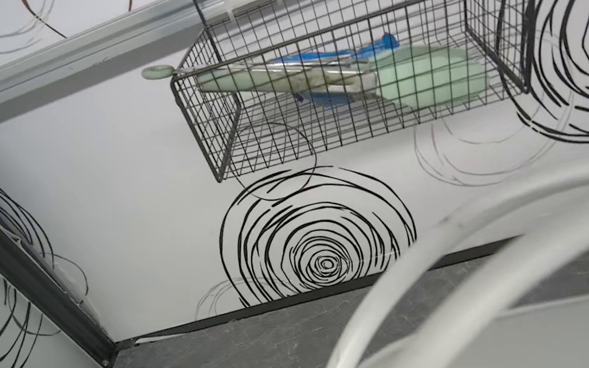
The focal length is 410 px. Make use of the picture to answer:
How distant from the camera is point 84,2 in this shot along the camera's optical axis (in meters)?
0.48

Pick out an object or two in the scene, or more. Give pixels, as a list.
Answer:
- white headphones (563, 365)

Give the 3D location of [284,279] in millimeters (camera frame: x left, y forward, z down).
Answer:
(15, 678, 153)

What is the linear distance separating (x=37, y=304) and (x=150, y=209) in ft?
0.80

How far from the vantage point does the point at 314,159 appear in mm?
574

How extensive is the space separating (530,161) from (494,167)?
0.159 ft

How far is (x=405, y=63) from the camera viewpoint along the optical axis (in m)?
0.32

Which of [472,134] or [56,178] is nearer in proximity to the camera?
[472,134]

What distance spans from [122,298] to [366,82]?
1.959 ft

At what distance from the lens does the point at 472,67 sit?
31.7 cm

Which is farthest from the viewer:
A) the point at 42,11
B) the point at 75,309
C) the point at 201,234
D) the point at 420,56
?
the point at 75,309

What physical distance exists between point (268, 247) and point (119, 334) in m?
0.34

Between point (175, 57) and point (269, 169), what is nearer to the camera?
point (175, 57)

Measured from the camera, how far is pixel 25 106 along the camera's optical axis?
1.806 feet

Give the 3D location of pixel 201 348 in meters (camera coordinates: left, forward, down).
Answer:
(0.147, 0.638, 0.247)

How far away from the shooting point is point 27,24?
493 mm

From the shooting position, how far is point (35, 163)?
59.4 cm

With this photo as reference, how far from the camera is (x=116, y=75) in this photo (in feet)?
1.72
